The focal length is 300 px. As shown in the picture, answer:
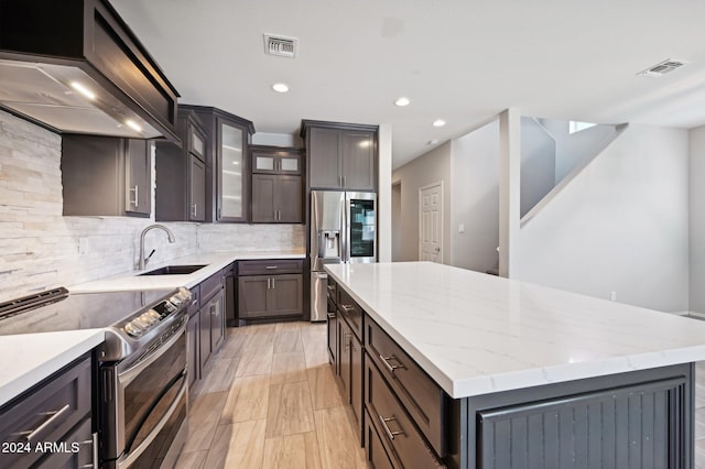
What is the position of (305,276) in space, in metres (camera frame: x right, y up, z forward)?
(-0.61, -0.55, 3.94)

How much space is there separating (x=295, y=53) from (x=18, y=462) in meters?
2.62

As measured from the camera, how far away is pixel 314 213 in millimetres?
3900

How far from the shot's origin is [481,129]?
5.09 meters

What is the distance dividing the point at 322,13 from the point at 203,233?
3160mm

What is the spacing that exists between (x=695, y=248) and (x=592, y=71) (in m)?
3.74

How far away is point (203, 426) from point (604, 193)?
5.28 meters

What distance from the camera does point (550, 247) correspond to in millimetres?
4008

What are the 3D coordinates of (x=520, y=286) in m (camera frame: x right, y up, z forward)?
(0.93, -0.29, 1.67)

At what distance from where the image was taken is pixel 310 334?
3.51 metres

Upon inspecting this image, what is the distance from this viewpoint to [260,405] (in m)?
2.10

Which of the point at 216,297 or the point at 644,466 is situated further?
the point at 216,297

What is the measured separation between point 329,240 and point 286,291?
0.85 meters

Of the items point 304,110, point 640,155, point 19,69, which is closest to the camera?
point 19,69

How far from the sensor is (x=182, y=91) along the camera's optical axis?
10.0 feet

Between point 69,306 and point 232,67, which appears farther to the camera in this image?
point 232,67

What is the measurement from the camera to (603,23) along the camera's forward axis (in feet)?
6.91

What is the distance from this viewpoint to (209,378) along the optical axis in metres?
2.47

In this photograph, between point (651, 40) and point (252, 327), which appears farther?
point (252, 327)

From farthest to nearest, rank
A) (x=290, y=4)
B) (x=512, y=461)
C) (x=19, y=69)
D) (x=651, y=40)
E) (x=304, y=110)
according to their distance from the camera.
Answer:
1. (x=304, y=110)
2. (x=651, y=40)
3. (x=290, y=4)
4. (x=19, y=69)
5. (x=512, y=461)

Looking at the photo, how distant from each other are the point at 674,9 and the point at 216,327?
411 centimetres

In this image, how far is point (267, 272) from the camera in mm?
3803

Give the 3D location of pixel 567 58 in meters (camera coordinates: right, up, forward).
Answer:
(1.81, 1.47, 2.54)
